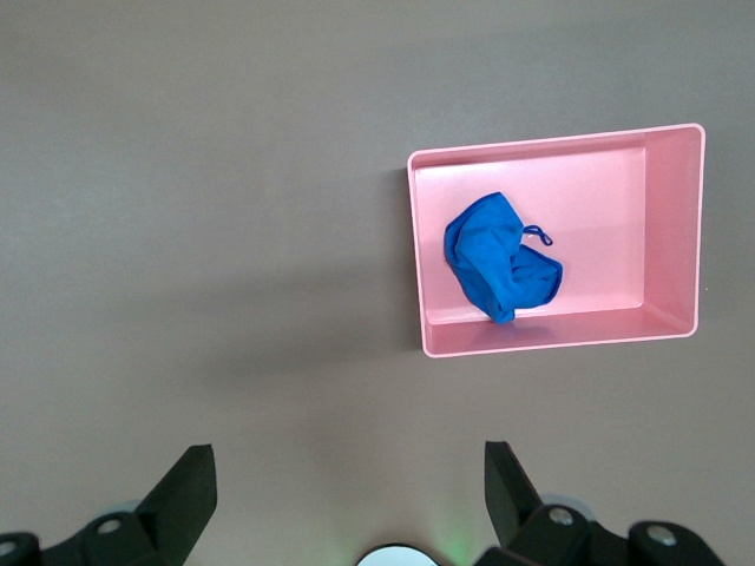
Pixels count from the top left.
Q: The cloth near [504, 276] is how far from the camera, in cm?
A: Estimated at 55.2 cm.
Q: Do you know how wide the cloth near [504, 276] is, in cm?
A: About 13.1 cm, judging by the image.
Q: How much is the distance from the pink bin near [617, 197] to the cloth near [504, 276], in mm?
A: roughly 198 mm
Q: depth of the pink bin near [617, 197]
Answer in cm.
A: It's roughly 59.6 cm from the lens.
